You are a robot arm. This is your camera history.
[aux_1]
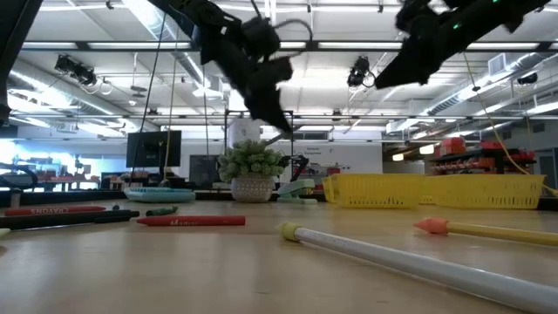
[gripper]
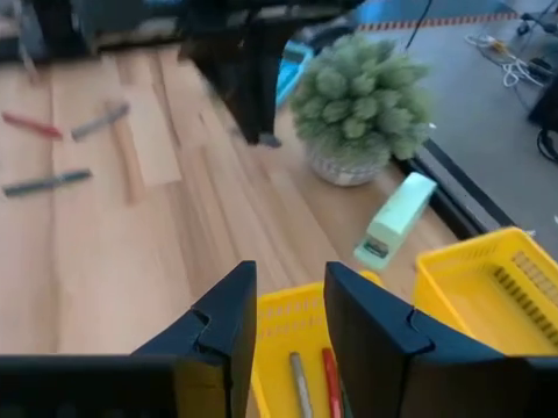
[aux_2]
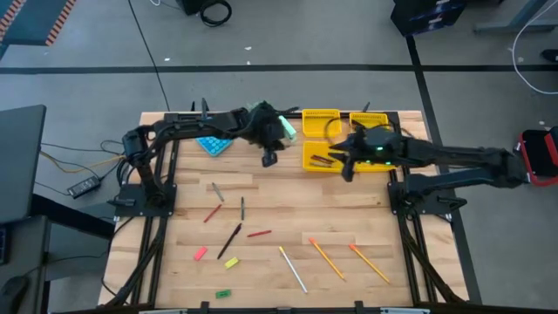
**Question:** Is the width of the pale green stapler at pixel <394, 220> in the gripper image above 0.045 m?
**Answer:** no

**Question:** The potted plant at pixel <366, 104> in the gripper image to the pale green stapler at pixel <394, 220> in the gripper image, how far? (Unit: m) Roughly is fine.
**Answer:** 0.11

